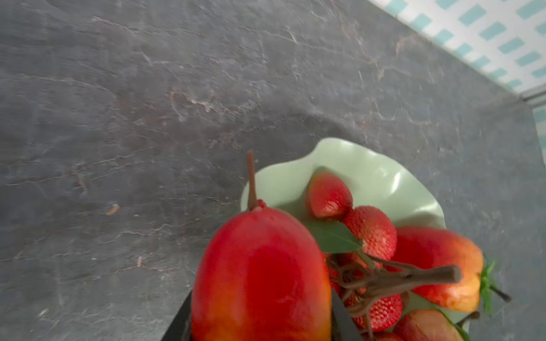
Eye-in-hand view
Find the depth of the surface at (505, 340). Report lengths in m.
0.346
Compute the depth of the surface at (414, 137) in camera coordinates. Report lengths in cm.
34.7
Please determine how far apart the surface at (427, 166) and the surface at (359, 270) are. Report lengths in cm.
25.7
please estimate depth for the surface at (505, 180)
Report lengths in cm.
43.7
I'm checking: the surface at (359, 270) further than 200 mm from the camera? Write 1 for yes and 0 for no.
0
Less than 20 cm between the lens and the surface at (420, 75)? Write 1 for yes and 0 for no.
0
